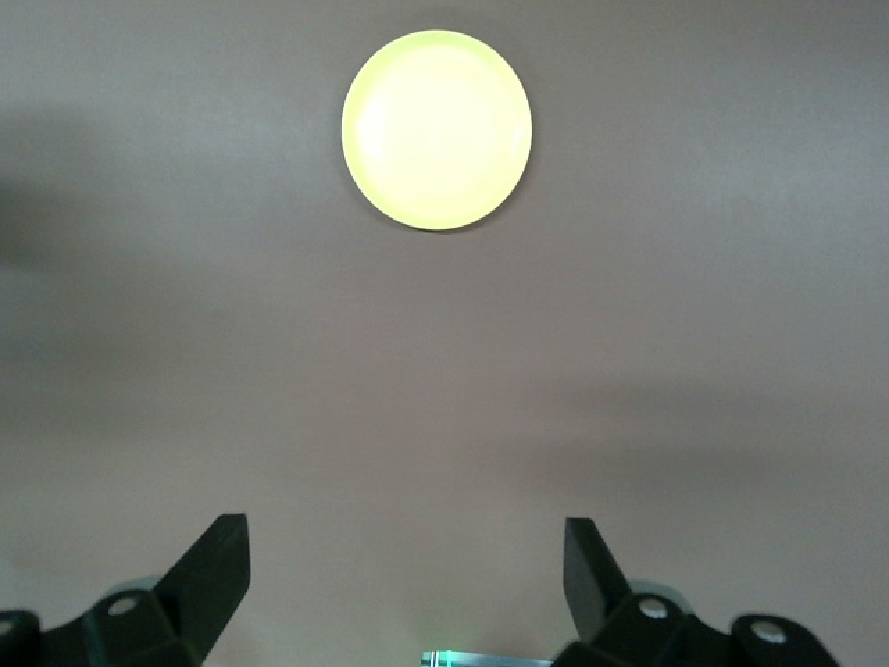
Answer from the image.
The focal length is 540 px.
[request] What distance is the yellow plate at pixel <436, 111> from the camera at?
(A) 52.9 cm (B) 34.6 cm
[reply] A
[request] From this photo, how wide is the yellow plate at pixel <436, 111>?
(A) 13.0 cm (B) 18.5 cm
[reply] B
